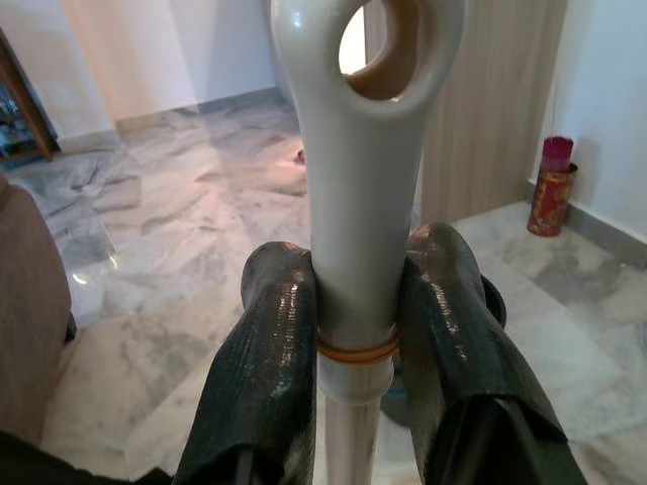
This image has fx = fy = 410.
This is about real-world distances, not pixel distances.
What is the Euclidean distance between point (557,248) and point (539,39)? A rough figure will do. Answer: 610 millimeters
Report the point-to-point distance between point (598,276) and the broom handle at (364,181). A rough figure will do. Answer: 1324 millimeters
What distance is the broom handle at (364,181) from the camera at? A rough figure will do. Answer: 69 millimeters
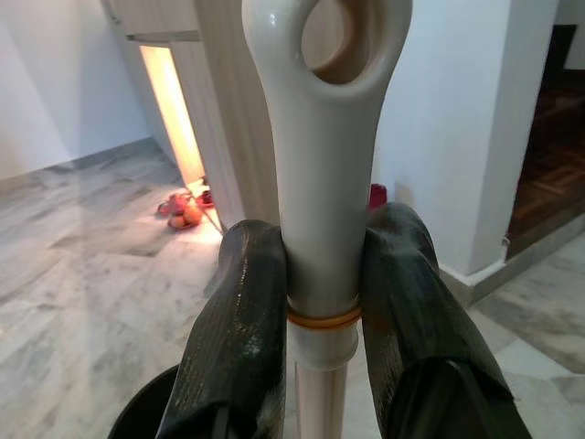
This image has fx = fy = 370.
What is the Euclidean distance between the broom handle at (322,165) and point (473,139)? A rough figure will do. Answer: 885 millimeters
Report the point-to-point distance between point (303,131) and point (549,391). A rough figure will do. Answer: 1035 millimeters
What distance is the broom handle at (322,165) from the camera at? A rough figure will do. Answer: 72 millimeters
